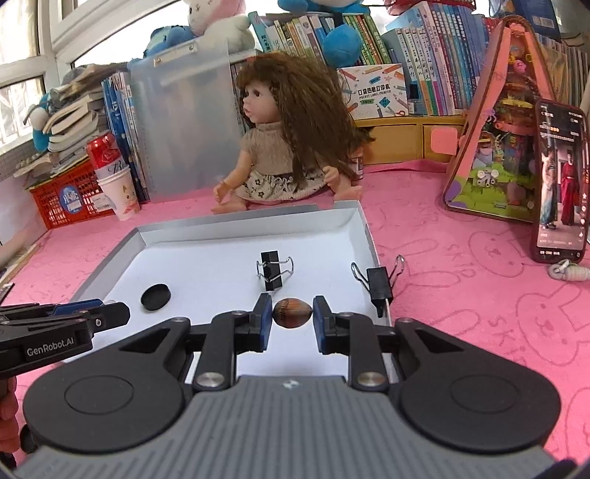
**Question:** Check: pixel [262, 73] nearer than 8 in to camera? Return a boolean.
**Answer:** False

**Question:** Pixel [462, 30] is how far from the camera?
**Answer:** 13.4 in.

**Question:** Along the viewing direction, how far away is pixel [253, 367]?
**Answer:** 7.1 in.

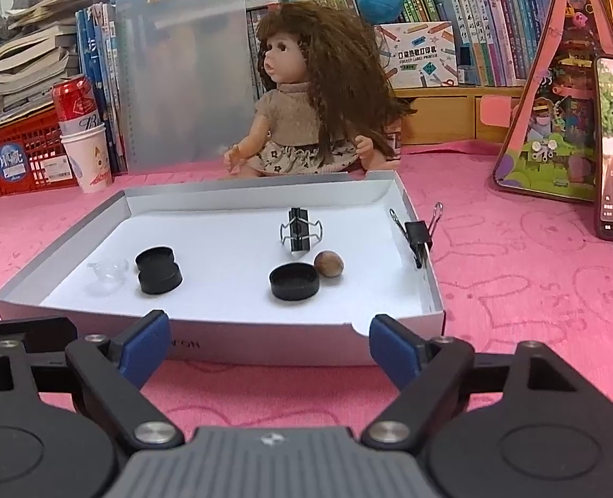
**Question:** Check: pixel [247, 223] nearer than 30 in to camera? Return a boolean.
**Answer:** True

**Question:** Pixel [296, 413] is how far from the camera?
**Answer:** 7.4 in.

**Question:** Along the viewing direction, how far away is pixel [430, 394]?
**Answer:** 2.8 in.

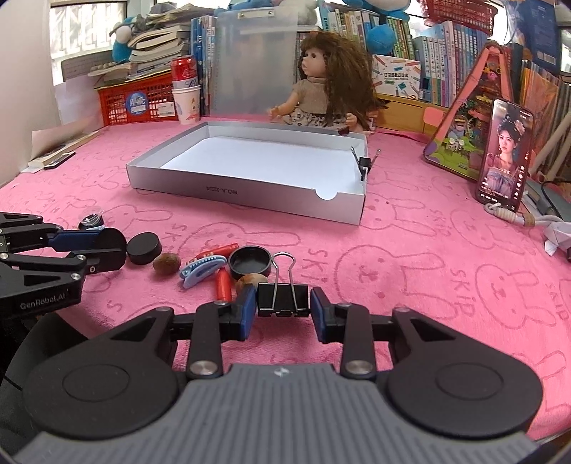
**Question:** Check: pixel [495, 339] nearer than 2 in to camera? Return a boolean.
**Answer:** False

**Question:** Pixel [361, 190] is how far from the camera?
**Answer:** 12.1 in.

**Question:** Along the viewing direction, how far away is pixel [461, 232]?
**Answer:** 10.1 in.

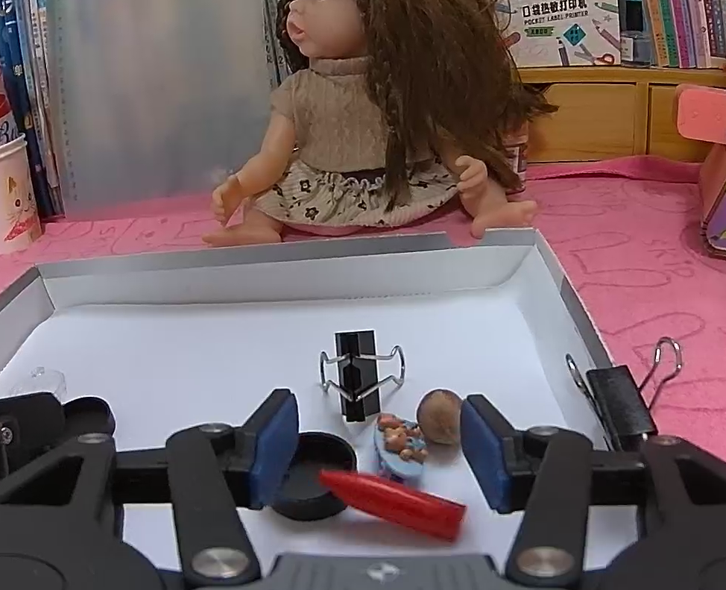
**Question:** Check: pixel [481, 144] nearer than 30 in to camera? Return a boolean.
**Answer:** True

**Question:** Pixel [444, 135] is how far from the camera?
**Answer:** 13.7 in.

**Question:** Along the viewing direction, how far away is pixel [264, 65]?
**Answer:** 17.2 in.

